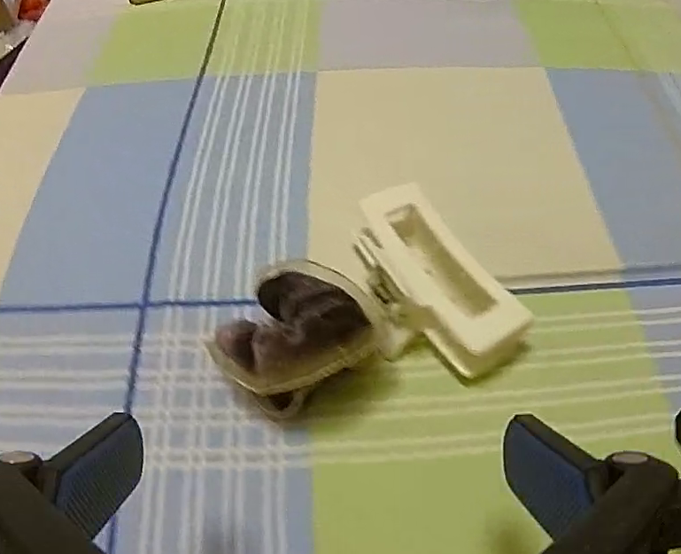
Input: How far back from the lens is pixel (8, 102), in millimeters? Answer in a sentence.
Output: In this image, the depth of pixel (8, 102) is roughly 384 mm.
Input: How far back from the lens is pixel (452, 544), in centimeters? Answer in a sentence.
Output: Measured from the camera, pixel (452, 544) is 21.5 cm away.
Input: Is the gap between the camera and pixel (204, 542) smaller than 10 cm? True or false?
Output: False.
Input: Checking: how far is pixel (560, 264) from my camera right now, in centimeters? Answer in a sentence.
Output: From where the picture was taken, pixel (560, 264) is about 29.6 cm away.
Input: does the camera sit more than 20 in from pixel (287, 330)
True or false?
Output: False.
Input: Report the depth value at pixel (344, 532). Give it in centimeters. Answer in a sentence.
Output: Pixel (344, 532) lies at roughly 21.9 cm from the camera.
